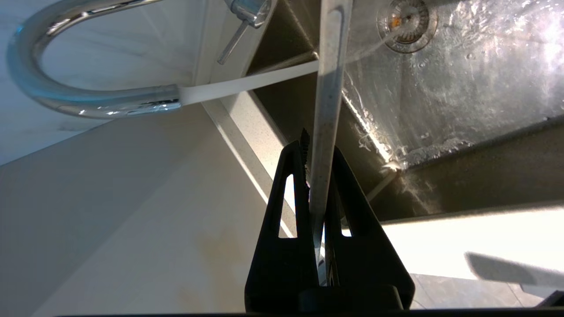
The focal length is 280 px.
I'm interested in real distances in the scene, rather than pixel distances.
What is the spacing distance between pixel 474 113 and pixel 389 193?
22.5cm

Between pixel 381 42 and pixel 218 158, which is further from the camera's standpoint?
pixel 218 158

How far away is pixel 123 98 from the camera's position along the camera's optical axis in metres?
0.256

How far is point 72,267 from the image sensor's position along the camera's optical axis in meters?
0.591

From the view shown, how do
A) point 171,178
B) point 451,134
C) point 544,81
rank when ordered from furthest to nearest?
point 171,178 → point 451,134 → point 544,81

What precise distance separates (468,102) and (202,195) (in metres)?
0.604

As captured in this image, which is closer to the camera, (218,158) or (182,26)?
(182,26)

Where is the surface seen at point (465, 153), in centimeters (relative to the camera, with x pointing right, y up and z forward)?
(34.2, 1.1, 52.8)

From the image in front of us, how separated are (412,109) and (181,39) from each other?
1.534 ft

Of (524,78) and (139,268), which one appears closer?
(524,78)

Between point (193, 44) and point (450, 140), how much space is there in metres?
0.529

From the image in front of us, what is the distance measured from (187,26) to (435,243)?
1.744 feet

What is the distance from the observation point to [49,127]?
1.742 ft

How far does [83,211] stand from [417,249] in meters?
0.686

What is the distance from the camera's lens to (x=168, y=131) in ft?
2.363

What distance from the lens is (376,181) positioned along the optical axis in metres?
0.678

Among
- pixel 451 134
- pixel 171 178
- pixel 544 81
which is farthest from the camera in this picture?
pixel 171 178

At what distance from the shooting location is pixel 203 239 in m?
0.694

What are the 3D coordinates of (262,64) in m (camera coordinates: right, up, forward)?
(-0.045, 0.202, 0.594)

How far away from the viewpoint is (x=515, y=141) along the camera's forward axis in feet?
1.457

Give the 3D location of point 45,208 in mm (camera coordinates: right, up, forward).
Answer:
(-515, -105, 600)

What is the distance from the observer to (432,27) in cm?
46.8

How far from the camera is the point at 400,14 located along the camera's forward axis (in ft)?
1.626
